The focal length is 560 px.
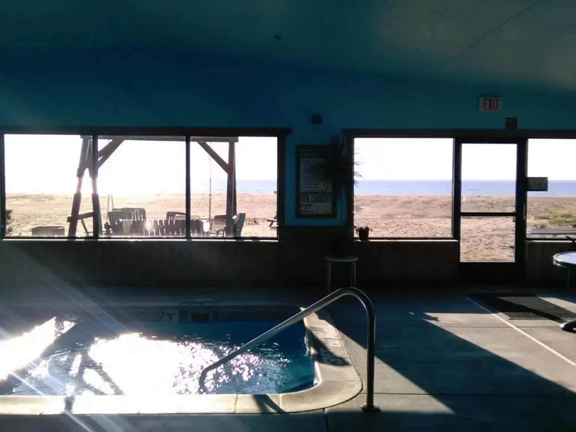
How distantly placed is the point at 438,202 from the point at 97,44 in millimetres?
5027

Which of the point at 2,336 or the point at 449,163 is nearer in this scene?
the point at 2,336

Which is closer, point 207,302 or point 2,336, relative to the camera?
point 2,336

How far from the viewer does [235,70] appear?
7259 mm

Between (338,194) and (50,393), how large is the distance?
4.16m

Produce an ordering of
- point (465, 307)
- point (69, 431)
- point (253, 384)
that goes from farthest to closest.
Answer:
point (465, 307) > point (253, 384) > point (69, 431)

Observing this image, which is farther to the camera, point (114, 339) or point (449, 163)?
point (449, 163)

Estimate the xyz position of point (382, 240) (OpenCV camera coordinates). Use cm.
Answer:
(126, 33, 739)

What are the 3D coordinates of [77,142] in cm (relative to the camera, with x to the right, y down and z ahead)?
(-281, -99, 749)

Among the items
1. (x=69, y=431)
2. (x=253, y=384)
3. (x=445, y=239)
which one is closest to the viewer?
(x=69, y=431)

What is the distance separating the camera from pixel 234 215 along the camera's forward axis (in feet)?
25.2

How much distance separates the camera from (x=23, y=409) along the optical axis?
3433 millimetres

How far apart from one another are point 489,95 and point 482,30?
2.53 metres

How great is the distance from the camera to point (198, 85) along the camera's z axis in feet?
23.8

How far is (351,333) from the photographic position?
17.0 ft

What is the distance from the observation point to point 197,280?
7.35m

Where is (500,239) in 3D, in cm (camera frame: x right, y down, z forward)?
(290, 32, 752)

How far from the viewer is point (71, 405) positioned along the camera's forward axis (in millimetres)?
3513

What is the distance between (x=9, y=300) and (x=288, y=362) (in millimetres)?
3283

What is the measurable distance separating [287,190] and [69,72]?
10.5 ft

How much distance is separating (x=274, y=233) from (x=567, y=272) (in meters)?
3.95

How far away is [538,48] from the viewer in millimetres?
5330

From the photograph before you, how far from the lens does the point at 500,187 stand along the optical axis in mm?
7593
